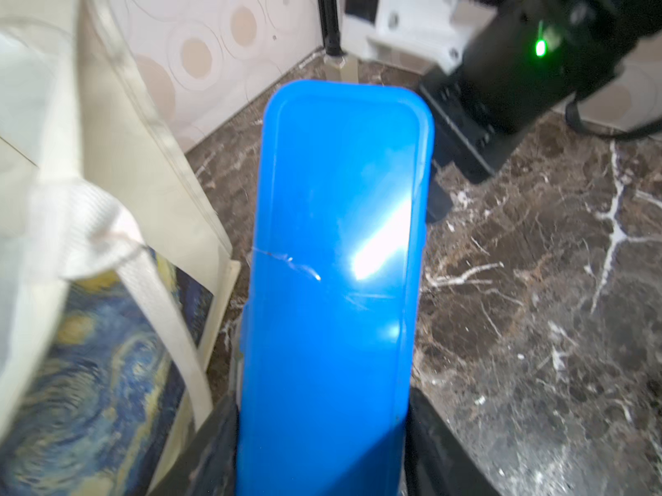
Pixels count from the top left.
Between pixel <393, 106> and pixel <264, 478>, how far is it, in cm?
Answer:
Estimated: 10 cm.
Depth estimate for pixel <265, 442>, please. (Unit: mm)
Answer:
77 mm, roughly.
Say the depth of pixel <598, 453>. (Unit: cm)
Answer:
About 23 cm.
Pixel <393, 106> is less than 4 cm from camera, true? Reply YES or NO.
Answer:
NO
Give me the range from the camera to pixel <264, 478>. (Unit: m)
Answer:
That's 0.08 m.
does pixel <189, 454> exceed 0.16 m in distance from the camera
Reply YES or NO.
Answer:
NO
